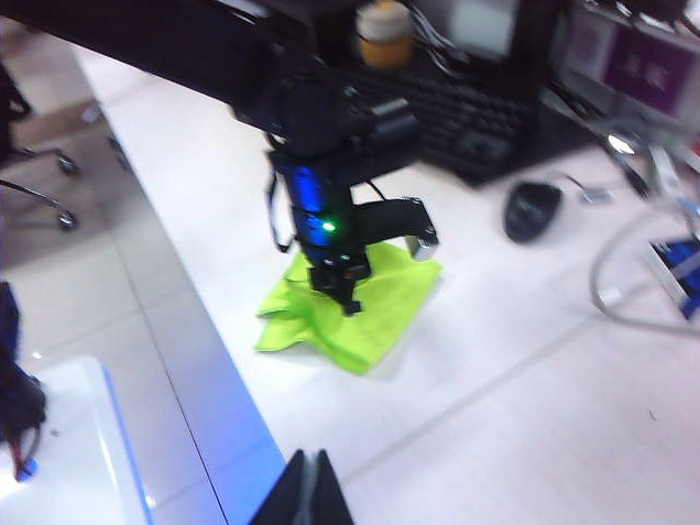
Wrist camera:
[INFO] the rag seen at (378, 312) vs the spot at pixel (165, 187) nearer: The rag seen at (378, 312)
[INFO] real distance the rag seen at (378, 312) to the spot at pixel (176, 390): 101.0 cm
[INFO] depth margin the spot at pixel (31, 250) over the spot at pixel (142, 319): 27.5 cm
